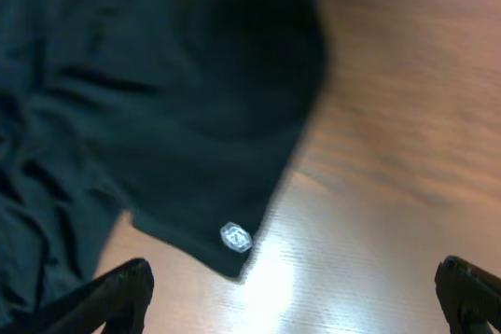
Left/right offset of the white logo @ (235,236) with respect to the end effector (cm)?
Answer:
left by 4.7
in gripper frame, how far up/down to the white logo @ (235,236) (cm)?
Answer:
down by 8.4
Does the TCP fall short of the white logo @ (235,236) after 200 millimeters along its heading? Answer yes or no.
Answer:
no
